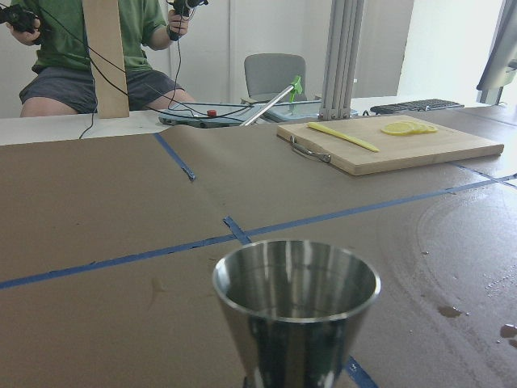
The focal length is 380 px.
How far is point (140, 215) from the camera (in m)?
0.403
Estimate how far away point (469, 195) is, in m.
0.482
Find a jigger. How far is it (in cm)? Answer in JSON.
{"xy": [296, 297], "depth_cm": 20.9}
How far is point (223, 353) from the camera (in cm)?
23.8
